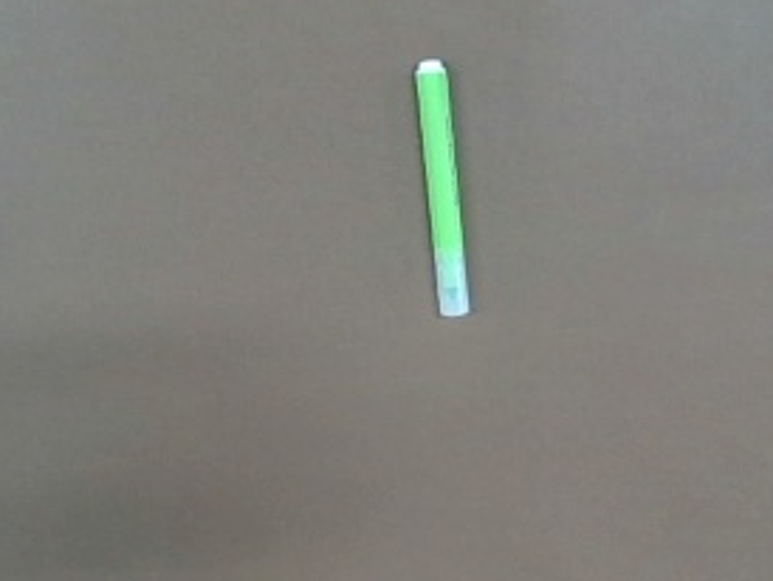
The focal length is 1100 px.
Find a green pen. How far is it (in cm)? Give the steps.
Position in the image: (444, 193)
Edge pixels: (430, 60), (454, 318)
Size in the image = √((454 − 430)² + (318 − 60)²) = 259 px
Physical size ≈ 13.5 cm
Depth = focal length × physical size / size in the image = 1100 × 13.5 / 259 = 57.3 cm
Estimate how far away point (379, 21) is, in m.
0.559
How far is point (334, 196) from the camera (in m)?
0.574
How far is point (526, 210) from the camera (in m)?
0.575
